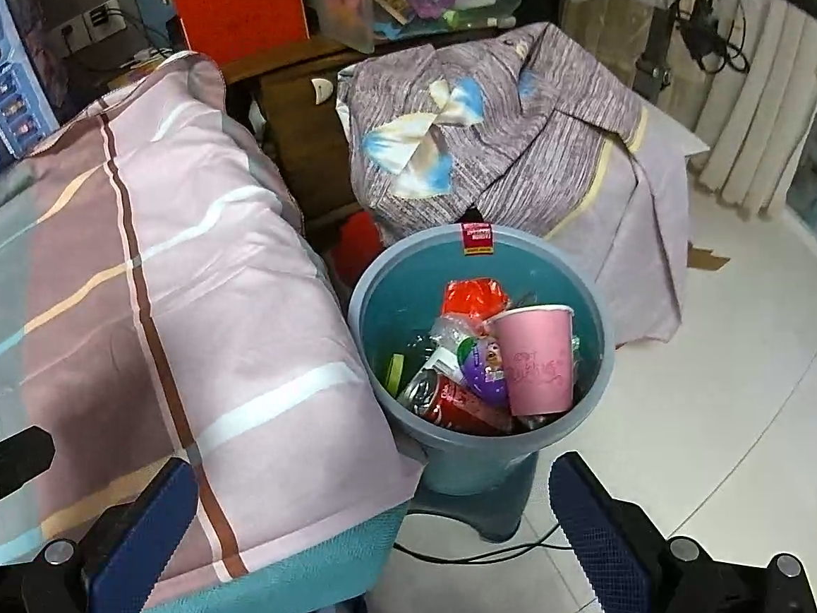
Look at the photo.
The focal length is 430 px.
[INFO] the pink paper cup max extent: 8.5 cm
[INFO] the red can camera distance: 35.2 cm
